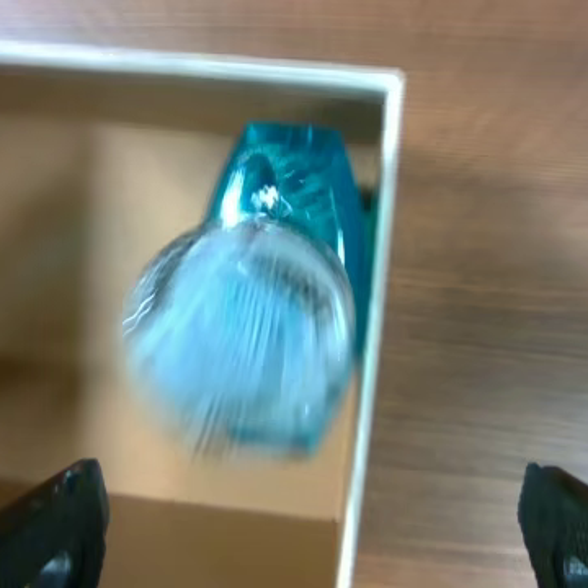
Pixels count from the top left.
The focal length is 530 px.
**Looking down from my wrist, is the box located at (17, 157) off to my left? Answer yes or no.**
yes

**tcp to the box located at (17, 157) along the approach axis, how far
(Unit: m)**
Estimated 0.177 m.

